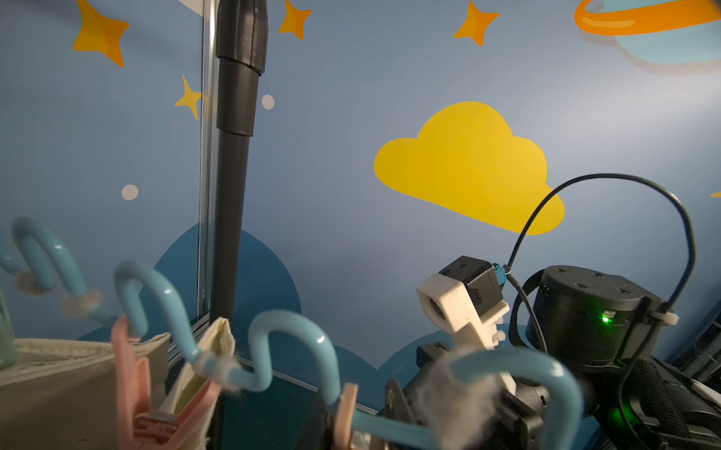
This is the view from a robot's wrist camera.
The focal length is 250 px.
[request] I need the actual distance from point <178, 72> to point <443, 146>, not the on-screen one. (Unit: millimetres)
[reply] ~451 millimetres
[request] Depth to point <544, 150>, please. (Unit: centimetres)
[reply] Depth: 40.5 centimetres.
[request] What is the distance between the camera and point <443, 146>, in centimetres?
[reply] About 43.4 centimetres.
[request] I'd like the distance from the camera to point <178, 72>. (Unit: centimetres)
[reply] Point <178, 72> sits about 40.9 centimetres away.
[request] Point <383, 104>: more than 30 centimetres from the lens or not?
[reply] Yes.
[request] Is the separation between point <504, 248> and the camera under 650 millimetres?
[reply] Yes.
